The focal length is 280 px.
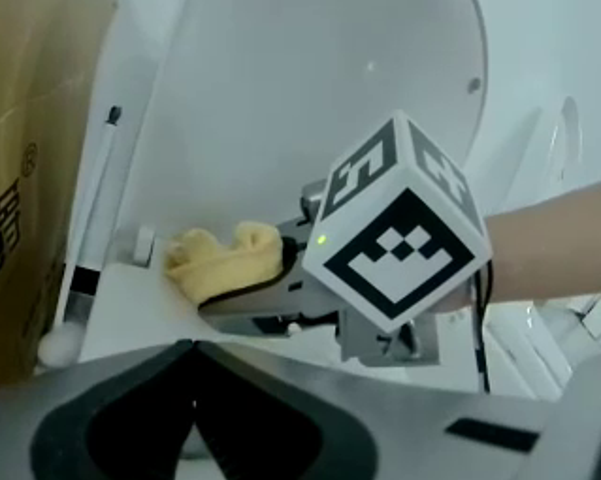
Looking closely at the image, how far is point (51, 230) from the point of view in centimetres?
29.9

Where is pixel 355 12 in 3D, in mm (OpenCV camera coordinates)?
(60, -184, 206)

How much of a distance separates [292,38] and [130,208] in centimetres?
20.0

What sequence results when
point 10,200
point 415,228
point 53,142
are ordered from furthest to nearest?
point 53,142
point 10,200
point 415,228

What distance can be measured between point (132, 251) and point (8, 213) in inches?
4.74

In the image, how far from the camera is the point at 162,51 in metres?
0.158

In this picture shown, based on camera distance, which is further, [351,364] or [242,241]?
[351,364]

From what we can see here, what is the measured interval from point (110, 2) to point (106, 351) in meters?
0.401

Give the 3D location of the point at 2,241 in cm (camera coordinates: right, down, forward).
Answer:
(-24.4, 1.1, 15.3)

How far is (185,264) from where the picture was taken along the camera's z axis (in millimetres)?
221

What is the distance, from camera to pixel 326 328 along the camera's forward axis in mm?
324

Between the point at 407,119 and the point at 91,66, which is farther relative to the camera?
the point at 91,66

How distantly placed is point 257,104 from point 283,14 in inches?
2.94

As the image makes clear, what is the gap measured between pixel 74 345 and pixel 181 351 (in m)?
0.500

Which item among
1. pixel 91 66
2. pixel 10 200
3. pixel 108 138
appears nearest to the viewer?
pixel 10 200

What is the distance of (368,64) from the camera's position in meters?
0.237

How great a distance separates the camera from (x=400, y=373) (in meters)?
0.350

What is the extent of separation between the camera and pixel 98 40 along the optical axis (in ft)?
0.808

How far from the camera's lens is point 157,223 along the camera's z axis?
239mm

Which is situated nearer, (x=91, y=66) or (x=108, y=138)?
(x=91, y=66)

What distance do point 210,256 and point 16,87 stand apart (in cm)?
19.9

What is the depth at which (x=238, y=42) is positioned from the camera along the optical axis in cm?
18.1

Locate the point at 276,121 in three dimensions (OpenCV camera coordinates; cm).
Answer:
(-1.6, -9.9, 23.0)
